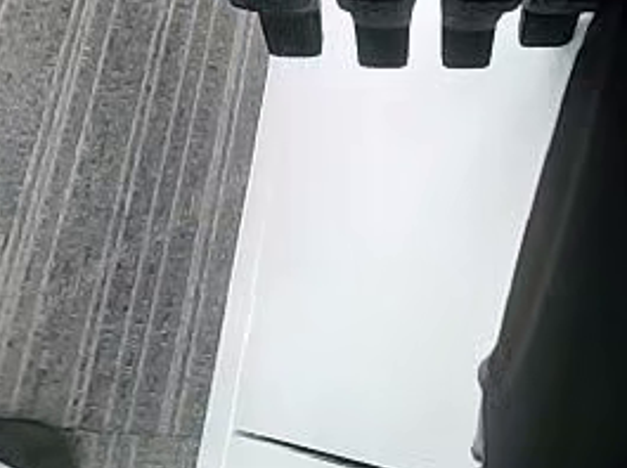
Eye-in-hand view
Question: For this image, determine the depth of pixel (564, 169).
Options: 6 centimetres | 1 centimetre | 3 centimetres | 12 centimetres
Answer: 6 centimetres

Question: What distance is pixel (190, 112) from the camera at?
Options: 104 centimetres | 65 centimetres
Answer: 65 centimetres

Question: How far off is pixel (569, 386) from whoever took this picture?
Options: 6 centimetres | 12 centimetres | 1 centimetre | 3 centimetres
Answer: 6 centimetres

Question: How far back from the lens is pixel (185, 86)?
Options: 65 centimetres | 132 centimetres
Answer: 65 centimetres

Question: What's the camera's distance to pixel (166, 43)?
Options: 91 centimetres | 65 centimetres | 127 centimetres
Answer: 65 centimetres

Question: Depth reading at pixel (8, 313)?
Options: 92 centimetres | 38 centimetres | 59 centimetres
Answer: 59 centimetres

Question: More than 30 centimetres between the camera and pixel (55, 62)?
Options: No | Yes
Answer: Yes

